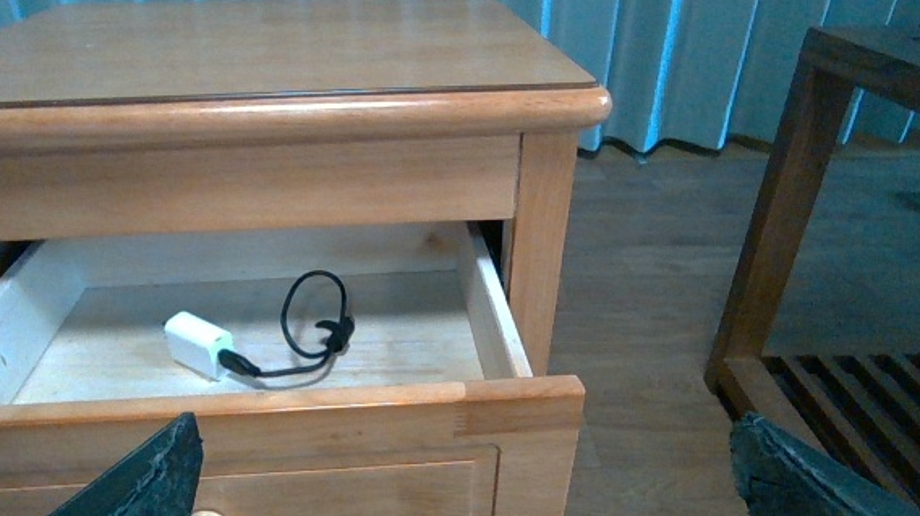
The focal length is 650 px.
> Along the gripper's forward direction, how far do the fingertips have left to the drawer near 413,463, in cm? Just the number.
15.4
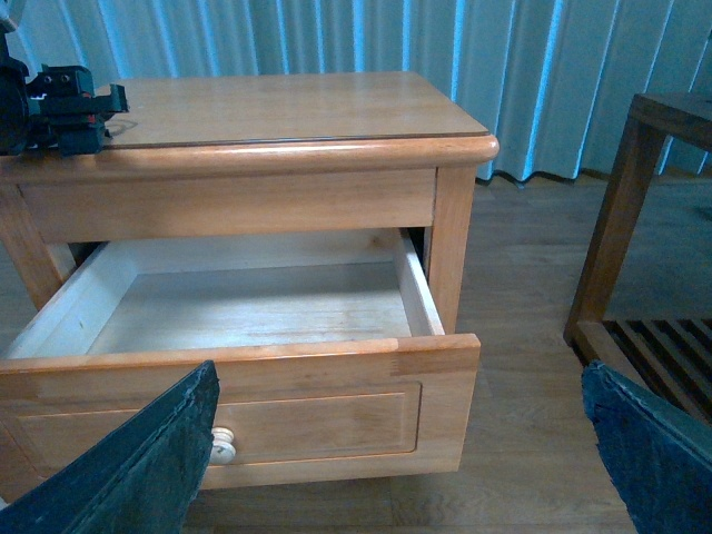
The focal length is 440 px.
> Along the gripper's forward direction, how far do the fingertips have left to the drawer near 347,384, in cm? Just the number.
15.2
